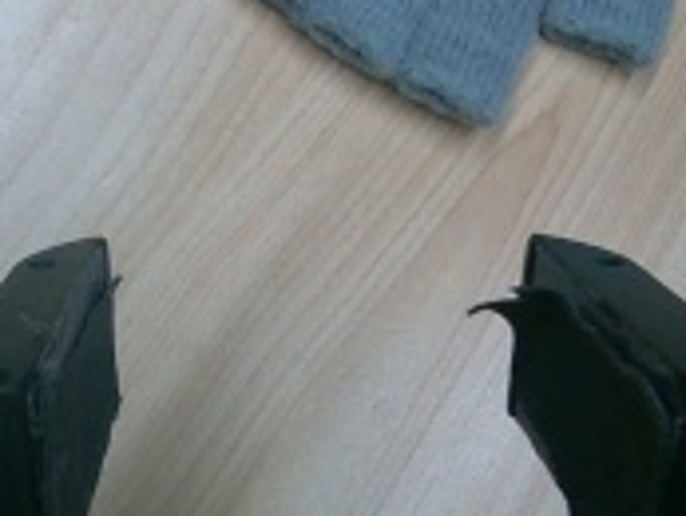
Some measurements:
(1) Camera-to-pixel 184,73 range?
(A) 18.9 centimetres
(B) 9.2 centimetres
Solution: (A) 18.9 centimetres
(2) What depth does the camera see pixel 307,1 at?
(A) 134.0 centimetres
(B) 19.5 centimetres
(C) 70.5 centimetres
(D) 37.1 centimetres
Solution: (B) 19.5 centimetres
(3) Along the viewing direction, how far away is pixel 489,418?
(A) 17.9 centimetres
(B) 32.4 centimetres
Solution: (A) 17.9 centimetres
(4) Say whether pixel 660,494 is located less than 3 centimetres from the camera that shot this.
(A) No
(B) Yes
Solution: (A) No
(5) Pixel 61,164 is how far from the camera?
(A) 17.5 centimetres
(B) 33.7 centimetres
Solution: (A) 17.5 centimetres
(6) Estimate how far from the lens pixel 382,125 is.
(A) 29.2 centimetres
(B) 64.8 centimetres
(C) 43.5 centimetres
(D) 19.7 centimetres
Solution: (D) 19.7 centimetres
